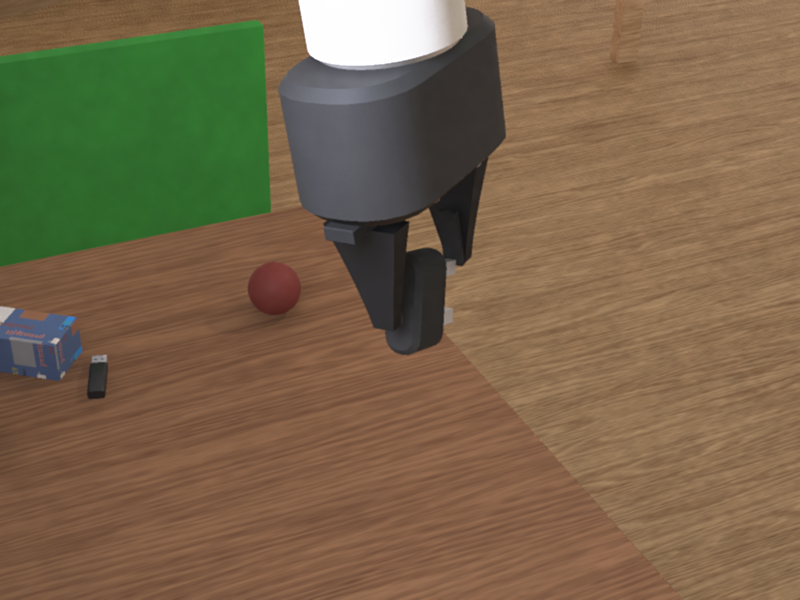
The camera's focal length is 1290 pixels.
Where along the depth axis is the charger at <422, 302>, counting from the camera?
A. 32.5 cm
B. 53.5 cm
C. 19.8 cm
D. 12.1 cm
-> B.
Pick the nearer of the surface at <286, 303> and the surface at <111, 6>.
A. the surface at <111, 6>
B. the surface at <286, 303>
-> B.
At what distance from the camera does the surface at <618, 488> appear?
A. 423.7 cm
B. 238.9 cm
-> B.
